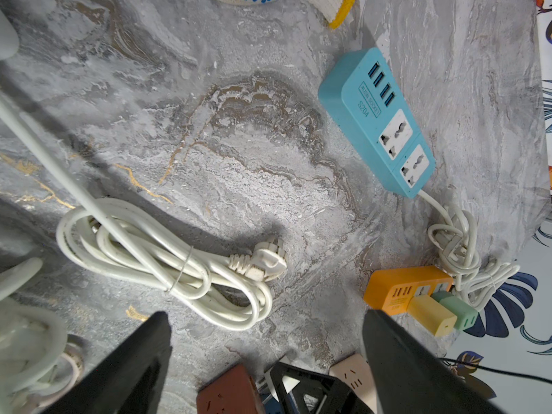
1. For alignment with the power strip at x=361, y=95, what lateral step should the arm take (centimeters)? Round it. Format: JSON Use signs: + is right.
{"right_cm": 7}
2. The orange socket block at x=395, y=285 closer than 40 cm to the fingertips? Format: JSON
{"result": true}
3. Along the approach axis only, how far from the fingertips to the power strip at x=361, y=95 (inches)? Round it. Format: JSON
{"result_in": 6}
